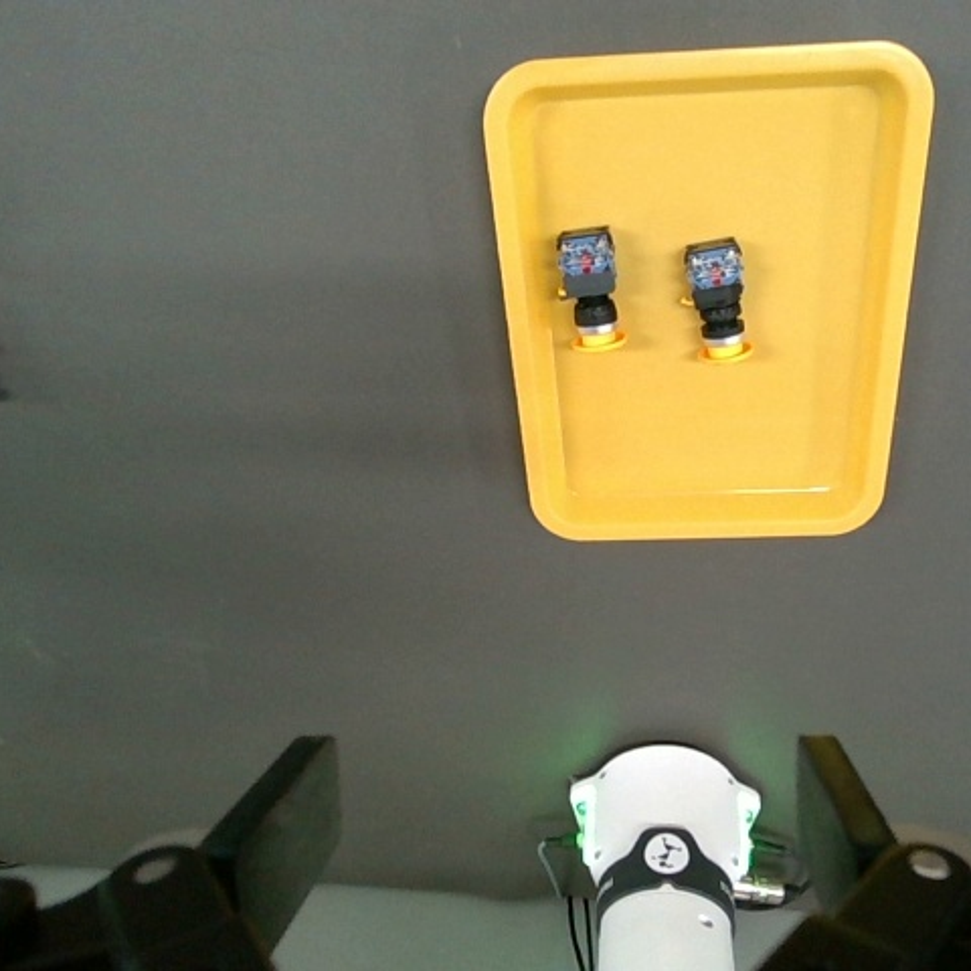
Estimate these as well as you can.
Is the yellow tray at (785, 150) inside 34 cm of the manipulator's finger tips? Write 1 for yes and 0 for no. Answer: 0
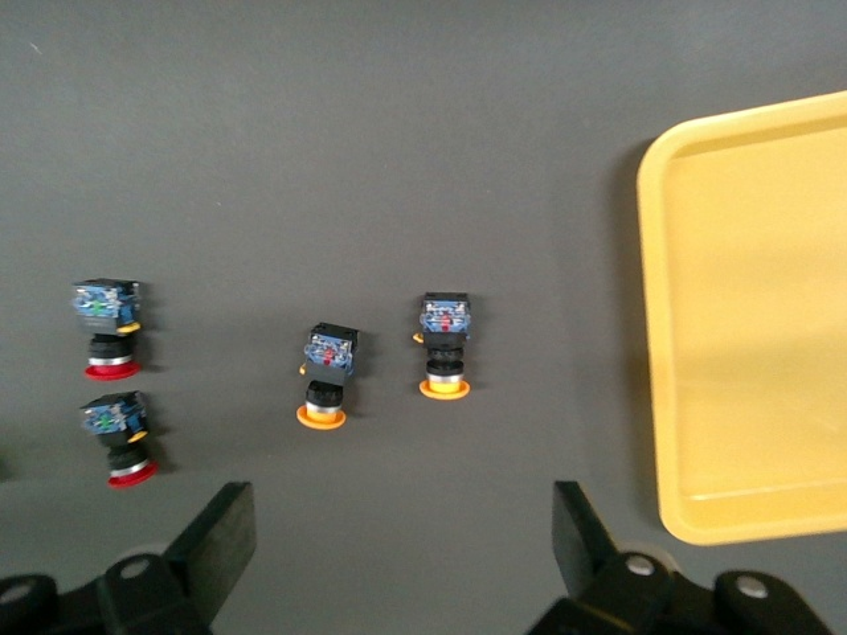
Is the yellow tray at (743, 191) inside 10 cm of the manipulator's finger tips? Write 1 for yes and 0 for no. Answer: 0
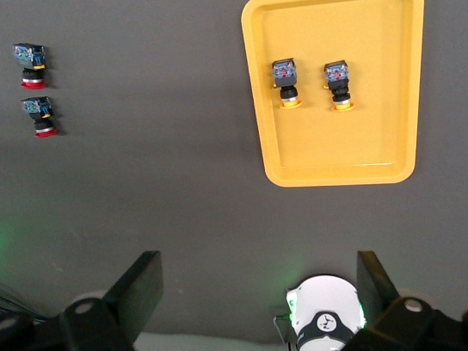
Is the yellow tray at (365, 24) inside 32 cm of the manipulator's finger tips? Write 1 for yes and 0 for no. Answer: 0
